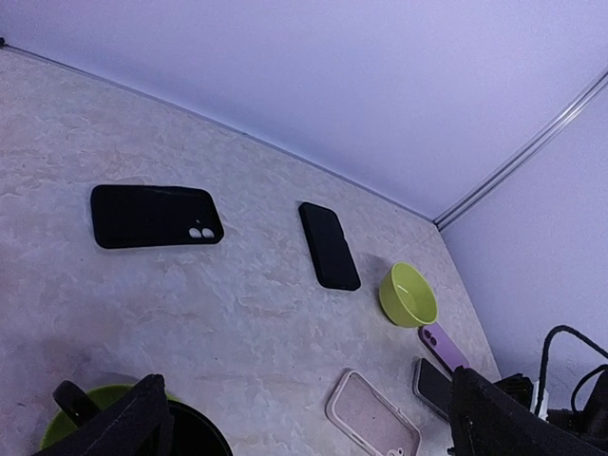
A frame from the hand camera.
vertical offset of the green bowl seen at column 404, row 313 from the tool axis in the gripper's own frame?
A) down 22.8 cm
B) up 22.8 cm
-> A) down 22.8 cm
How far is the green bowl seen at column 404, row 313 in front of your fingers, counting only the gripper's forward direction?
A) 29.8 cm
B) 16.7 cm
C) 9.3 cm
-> A) 29.8 cm
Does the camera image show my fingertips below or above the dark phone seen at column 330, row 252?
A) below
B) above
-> A) below
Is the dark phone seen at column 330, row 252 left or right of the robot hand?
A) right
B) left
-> A) right
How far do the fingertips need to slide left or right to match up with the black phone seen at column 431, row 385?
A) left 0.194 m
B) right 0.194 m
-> B) right 0.194 m
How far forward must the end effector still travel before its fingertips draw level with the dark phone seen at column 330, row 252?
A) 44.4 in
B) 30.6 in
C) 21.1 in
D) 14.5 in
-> D) 14.5 in
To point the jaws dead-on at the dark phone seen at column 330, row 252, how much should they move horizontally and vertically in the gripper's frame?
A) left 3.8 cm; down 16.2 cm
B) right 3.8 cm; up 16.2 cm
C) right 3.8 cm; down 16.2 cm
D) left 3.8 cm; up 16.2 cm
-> C) right 3.8 cm; down 16.2 cm
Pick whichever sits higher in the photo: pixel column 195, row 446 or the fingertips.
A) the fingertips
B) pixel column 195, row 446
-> A) the fingertips
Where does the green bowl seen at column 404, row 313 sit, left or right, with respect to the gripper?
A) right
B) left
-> A) right
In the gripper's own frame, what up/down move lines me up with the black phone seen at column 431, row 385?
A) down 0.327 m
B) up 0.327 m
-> A) down 0.327 m
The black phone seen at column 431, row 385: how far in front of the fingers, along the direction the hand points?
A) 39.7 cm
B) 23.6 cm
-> B) 23.6 cm
